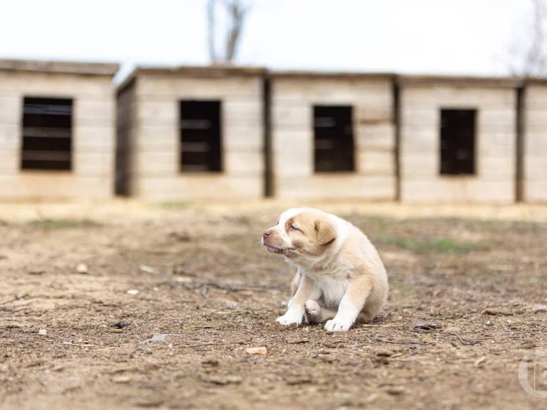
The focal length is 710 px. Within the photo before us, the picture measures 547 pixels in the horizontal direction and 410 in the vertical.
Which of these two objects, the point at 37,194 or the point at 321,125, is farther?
the point at 321,125

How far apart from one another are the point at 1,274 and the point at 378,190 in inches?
318

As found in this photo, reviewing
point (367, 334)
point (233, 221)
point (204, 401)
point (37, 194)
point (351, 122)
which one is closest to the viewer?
point (204, 401)

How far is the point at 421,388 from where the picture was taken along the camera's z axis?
3.14 m

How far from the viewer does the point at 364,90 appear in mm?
13212

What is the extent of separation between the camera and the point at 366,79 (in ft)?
43.4

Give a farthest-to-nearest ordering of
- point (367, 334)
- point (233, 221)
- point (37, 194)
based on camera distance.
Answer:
point (37, 194) > point (233, 221) > point (367, 334)

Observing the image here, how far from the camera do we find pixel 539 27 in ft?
72.1

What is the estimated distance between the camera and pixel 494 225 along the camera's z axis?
10.4 metres

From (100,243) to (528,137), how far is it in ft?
29.1

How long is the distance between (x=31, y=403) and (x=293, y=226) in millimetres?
2038

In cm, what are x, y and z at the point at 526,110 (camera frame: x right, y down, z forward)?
(488, -182, 1367)

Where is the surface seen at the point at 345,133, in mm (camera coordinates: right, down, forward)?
(1725, -1717, 17048)

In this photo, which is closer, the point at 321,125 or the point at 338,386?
the point at 338,386

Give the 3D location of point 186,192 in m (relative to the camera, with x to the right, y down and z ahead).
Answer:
(-1.54, -0.22, 12.60)

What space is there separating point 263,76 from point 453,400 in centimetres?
1054

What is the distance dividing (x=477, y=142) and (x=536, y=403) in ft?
36.7

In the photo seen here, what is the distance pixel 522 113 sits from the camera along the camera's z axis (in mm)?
13783

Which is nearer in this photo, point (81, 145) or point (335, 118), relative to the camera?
point (81, 145)

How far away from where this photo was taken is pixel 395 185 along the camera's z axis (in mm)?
13298

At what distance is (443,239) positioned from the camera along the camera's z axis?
9188 mm

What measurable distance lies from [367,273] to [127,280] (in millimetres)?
2743

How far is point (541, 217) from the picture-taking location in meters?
11.6
